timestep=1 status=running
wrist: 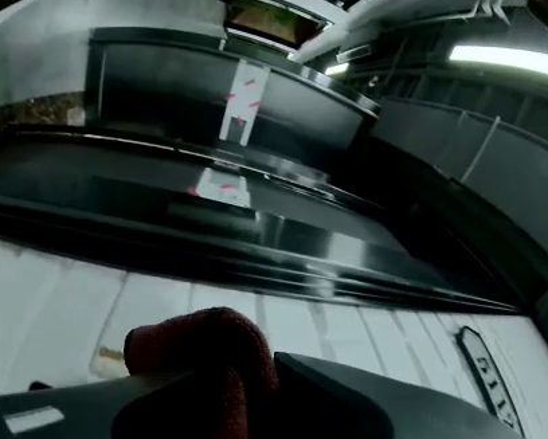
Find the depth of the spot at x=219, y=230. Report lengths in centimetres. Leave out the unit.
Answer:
19.4
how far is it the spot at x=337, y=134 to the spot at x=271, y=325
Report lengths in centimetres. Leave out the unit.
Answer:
208.0
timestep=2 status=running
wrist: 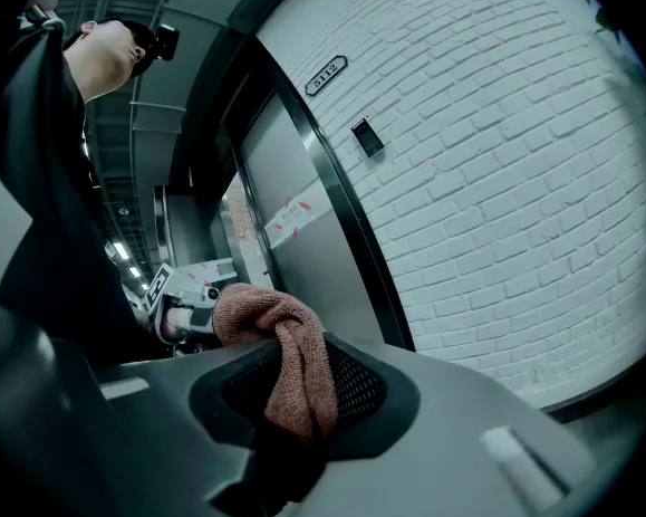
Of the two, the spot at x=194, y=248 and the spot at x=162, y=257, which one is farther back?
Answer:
spot at x=194, y=248
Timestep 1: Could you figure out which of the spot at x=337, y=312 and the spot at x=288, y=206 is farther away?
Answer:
spot at x=288, y=206
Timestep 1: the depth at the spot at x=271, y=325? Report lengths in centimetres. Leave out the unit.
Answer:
16.9
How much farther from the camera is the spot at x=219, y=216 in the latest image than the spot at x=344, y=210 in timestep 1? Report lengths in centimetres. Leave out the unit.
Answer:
74.1
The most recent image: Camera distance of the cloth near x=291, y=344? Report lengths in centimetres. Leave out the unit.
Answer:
9.6
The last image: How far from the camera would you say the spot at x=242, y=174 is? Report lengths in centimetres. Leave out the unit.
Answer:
144.2
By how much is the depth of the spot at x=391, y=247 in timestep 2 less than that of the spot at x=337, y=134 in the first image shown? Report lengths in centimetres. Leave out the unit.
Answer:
133.7
